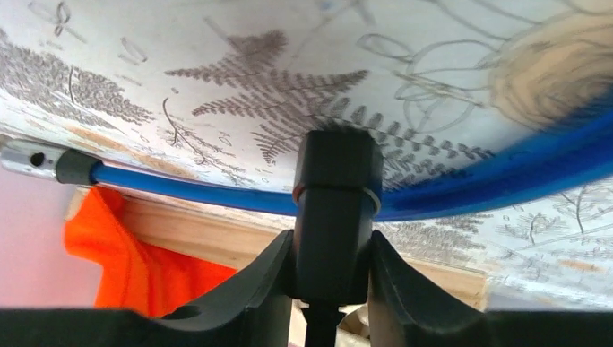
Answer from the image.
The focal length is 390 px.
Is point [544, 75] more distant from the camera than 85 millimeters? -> no
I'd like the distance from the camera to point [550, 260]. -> Measured from the camera, point [550, 260] is 204 millimeters away.
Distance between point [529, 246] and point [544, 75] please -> The estimated distance from point [544, 75] to point [529, 246] is 149 millimeters.
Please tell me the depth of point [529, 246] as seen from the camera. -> The scene depth at point [529, 246] is 185 millimeters.
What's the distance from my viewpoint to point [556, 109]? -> In this image, the depth of point [556, 109] is roughly 74 millimeters.
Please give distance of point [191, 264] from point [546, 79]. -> Going straight from point [191, 264] to point [546, 79] covers 593 millimeters.
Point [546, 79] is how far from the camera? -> Seen from the camera, point [546, 79] lies at a depth of 66 millimeters.
